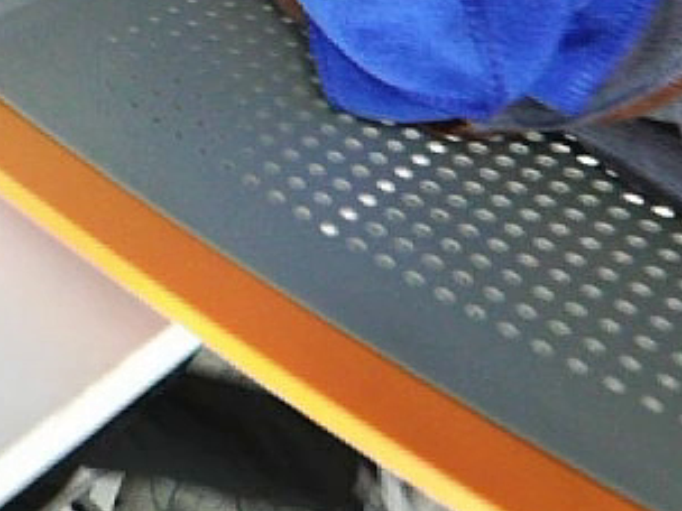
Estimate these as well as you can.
What's the 3D distance point (458, 205) to point (200, 131) (cm)? Just the number.
8.6
Tell me how far it is between point (234, 308) and point (609, 328). Use cm. Just the number.
10.4
How far does point (178, 216) lie from the point of view of this shot (cm)? Just the number.
32.5
